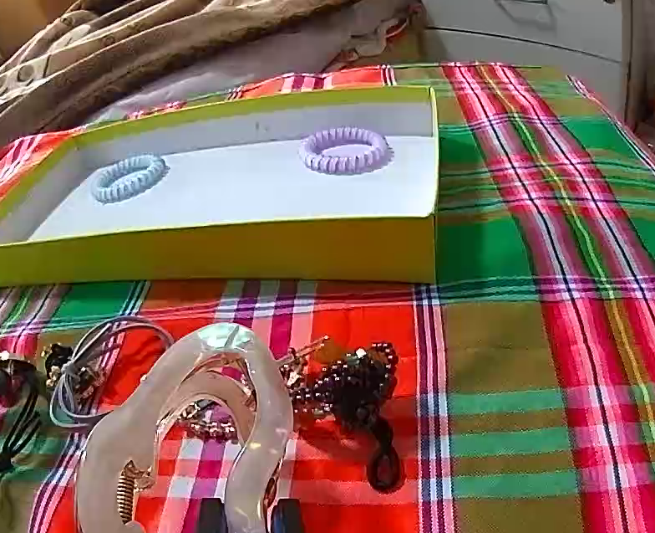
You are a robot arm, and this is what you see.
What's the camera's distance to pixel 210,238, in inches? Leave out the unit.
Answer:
9.0
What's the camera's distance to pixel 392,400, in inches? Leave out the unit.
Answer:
6.9
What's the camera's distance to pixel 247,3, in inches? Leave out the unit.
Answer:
40.5
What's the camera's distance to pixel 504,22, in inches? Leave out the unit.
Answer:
31.5
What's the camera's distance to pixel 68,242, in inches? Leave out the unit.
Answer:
9.6
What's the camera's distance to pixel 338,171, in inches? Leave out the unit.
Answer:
11.7
